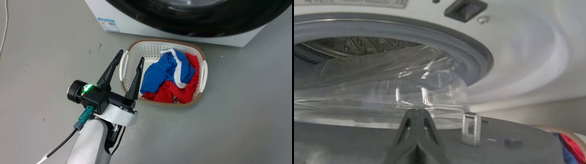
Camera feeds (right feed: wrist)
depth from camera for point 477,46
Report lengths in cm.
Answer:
Depth: 21.7 centimeters.
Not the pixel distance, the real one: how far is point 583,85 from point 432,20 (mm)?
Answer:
Estimated: 319 millimeters.
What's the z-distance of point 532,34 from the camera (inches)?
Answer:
The depth is 7.6 inches.
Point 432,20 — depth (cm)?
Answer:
Roughly 16.6 centimeters.
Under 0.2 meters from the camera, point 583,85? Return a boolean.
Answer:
false
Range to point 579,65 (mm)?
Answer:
It's roughly 241 millimeters from the lens.
